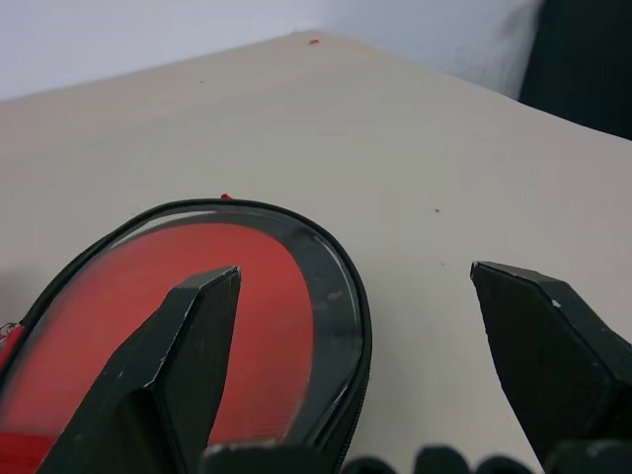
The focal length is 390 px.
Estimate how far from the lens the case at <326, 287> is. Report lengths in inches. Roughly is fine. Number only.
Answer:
7
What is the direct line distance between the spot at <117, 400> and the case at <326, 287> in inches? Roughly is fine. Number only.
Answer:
5
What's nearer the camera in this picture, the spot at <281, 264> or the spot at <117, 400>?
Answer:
spot at <117, 400>
